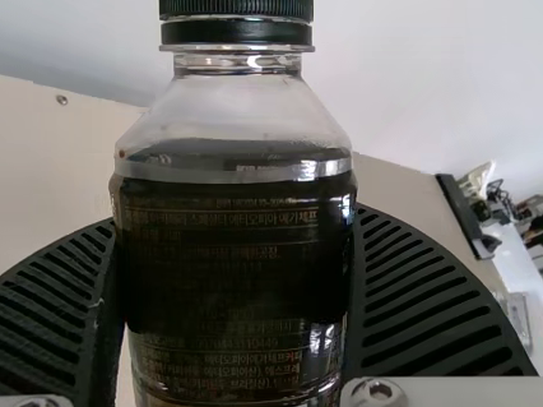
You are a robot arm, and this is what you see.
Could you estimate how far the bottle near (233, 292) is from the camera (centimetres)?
Its depth is about 10.3 centimetres.
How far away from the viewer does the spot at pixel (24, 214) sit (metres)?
Looks like 0.556 metres.
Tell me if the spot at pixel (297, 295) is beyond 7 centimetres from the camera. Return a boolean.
true
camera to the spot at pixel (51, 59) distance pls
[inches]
Close to 27.8 inches.
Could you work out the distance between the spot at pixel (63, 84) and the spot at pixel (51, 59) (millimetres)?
50 millimetres
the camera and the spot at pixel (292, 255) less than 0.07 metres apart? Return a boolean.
false
